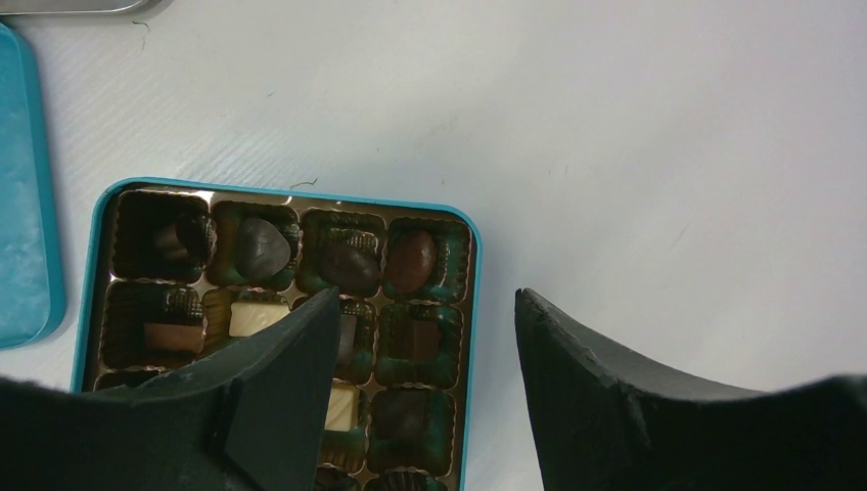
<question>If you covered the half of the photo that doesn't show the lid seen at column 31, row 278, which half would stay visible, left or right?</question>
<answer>Left.</answer>
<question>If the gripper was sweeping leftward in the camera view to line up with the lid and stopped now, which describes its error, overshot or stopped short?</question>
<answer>Stopped short.</answer>
